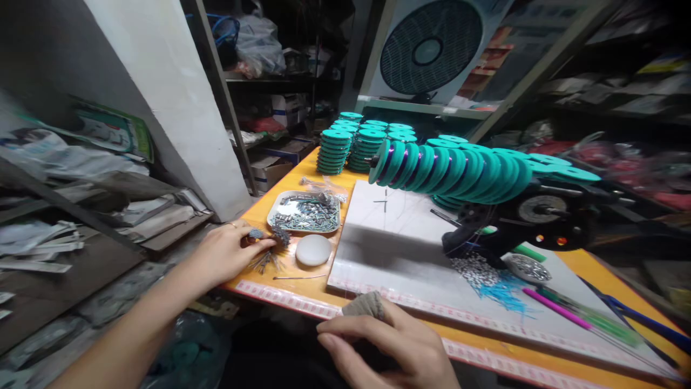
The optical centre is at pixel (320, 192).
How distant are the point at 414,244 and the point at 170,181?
1037 mm

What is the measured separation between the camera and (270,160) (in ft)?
4.142

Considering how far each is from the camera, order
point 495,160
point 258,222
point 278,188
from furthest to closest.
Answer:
point 278,188 > point 258,222 > point 495,160

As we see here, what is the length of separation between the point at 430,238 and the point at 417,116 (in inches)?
36.17

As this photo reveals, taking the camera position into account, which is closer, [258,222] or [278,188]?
[258,222]

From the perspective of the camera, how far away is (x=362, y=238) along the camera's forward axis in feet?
0.974

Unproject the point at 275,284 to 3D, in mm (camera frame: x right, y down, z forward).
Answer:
(-62, 167, 236)

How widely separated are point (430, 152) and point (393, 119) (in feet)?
2.741

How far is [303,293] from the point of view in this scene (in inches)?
9.02

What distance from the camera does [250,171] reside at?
1.088 m

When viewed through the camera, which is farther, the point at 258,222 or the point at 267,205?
the point at 267,205

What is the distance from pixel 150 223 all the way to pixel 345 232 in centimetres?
95.2

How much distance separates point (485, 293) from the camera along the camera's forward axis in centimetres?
23.9

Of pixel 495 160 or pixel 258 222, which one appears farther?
pixel 258 222

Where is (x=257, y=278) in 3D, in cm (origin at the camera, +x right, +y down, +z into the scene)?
(-8.8, 15.8, 24.1)

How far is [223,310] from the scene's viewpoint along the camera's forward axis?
497 millimetres

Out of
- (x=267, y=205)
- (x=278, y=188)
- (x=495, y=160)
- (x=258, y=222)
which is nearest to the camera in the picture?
(x=495, y=160)

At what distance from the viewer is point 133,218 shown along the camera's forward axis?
0.688m

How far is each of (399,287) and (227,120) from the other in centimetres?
101.8

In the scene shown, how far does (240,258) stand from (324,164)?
36.6 cm

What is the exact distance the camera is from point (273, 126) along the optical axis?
1.119 m

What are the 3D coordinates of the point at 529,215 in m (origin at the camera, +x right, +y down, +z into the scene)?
(0.265, 0.037, 0.217)

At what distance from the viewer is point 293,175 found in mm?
484
